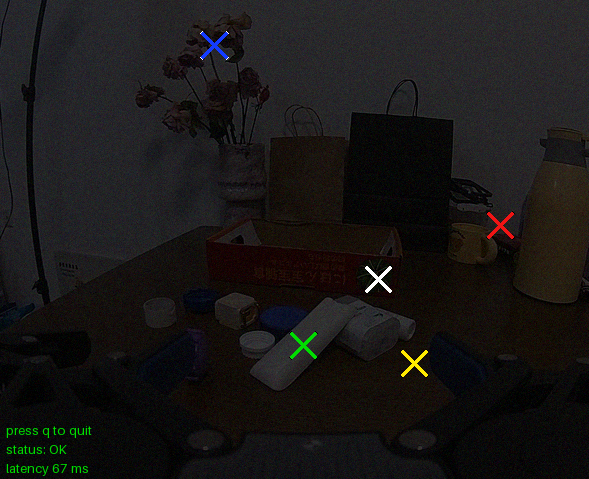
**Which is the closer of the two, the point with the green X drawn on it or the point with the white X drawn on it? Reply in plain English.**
the point with the green X drawn on it

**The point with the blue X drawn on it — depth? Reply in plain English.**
The point with the blue X drawn on it sits about 96.4 cm away.

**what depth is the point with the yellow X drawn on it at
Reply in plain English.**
38.5 cm from the camera.

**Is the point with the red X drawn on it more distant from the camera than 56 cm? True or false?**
true

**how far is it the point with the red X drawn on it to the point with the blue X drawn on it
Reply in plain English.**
I'd say 99.7 cm.

